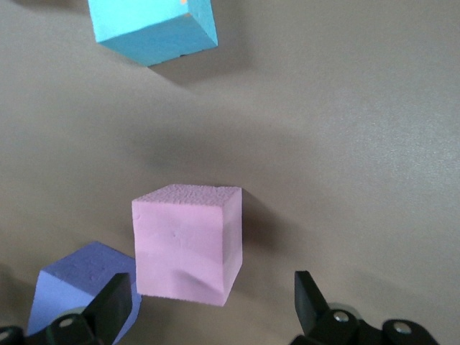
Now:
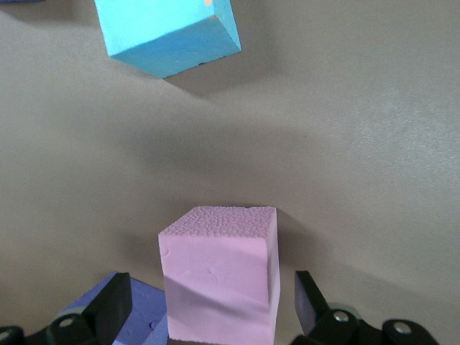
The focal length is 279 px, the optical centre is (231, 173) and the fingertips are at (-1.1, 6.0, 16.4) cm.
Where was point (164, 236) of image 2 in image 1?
[136, 203]
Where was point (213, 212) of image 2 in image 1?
[185, 188]
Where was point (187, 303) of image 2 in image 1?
[153, 262]
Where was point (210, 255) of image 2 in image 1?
[175, 220]
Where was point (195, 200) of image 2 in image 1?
[170, 178]
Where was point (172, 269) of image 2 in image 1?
[142, 232]
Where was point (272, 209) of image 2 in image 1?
[237, 188]
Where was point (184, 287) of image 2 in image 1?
[151, 247]
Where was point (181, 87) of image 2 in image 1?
[163, 75]
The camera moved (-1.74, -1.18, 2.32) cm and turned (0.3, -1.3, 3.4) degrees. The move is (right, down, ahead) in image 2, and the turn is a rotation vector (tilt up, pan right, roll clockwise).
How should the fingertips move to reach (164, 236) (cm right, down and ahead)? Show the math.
Match in image 1: (136, 203)
Lens distortion: small
Without the rotation = (136, 203) rotated by (-0.3, 1.3, -3.4) degrees = (145, 210)
Disparity in y = 210 − 236 = -26 px
Pixels from centre = 210 − 173 = 37 px
Depth = (focal length × move down − pixels from centre × move ahead) / disparity = (279 × (-1.18) − 37 × 2.32) / (-26) = (-329.22 − 85.84) / (-26) = -415.06 / (-26) = 16.0 cm
Right of the camera = (x − centre x) × depth / focal length = (164 − 231) × 16.0 / 279 = -3.8 cm
Down from the camera = (y − centre y) × depth / focal length = (236 − 173) × 16.0 / 279 = 3.6 cm
Offset = (right, down, depth) − fingertips = (-3.8, 3.6, 16.0) − (-1.1, 6.0, 16.4) = (-2.7, -2.4, -0.4) cm
Would the fingertips close on that exact spot? no
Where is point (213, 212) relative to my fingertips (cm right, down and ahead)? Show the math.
Match in image 1: (185, 188)
Lens distortion: small
Without the rotation = (185, 188) rotated by (-0.3, 1.3, -3.4) degrees = (192, 192)
Disparity in x = 192 − 213 = -21 px
Pixels from centre = 192 − 231 = -39 px
Depth = (focal length × move right − pixels from centre × move ahead) / disparity = (279 × (-1.74) − (-39) × 2.32) / (-21) = (-485.46 − (-90.48)) / (-21) = -394.98 / (-21) = 18.8 cm
Right of the camera = (x − centre x) × depth / focal length = (213 − 231) × 18.8 / 279 = -1.2 cm
Down from the camera = (y − centre y) × depth / focal length = (212 − 173) × 18.8 / 279 = 2.6 cm
Offset = (right, down, depth) − fingertips = (-1.2, 2.6, 18.8) − (-1.1, 6.0, 16.4) = (-0.1, -3.4, 2.4) cm
Would the fingertips close on that exact spot? no
